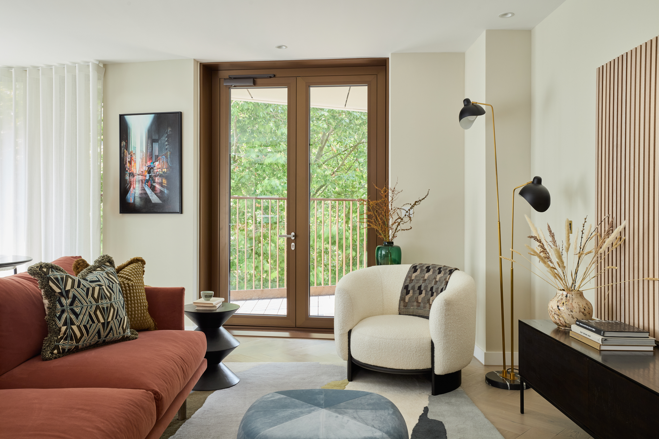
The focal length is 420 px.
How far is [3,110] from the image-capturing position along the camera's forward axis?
13.6 ft

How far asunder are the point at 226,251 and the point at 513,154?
2.79 m

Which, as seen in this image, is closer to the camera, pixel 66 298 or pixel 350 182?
pixel 66 298

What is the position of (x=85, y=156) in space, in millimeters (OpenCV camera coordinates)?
(-2338, -600, 4004)

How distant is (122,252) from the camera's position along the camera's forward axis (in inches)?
161

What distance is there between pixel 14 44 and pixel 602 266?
4.77m

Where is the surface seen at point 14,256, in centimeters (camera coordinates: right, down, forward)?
(-268, 32, 356)

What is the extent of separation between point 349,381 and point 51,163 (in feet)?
11.5

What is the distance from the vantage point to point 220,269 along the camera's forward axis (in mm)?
4250

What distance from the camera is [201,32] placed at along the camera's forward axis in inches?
132

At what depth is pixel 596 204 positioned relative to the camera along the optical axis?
2398mm

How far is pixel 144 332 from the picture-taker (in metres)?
2.28

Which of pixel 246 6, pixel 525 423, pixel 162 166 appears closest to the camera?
pixel 525 423

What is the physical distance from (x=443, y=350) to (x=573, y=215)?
120 centimetres

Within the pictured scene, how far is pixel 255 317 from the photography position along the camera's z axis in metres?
4.23

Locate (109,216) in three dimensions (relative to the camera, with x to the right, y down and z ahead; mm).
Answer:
(-2155, -32, 4094)

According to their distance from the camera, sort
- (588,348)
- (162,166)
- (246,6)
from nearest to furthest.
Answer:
1. (588,348)
2. (246,6)
3. (162,166)

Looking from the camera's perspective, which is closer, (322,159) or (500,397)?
(500,397)

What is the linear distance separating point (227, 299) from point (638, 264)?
11.2 ft

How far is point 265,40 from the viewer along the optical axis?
3.52 m

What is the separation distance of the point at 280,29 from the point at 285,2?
1.49 feet

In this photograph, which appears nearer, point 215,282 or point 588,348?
point 588,348

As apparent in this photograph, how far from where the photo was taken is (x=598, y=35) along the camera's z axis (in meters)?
2.40
